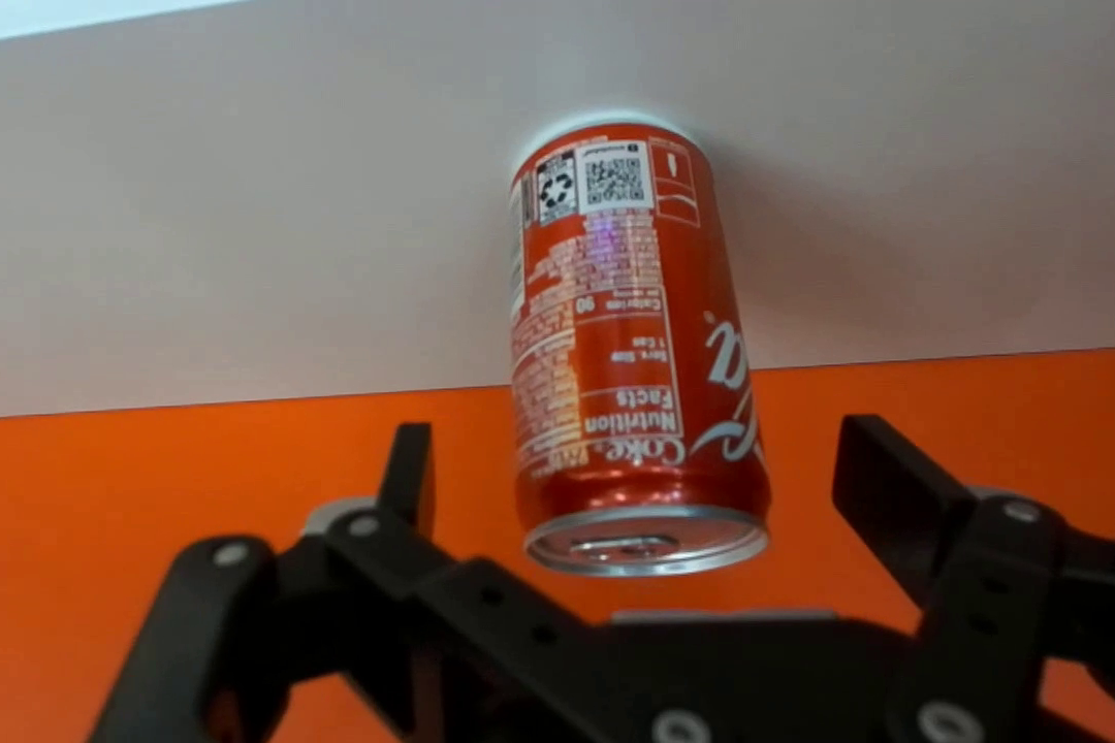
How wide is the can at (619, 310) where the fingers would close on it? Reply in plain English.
A grasp on the can at (619, 310) requires a jaw opening of about 2.2 inches.
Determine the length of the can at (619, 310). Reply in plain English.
Lengthwise, the can at (619, 310) comes in at around 4.6 inches.
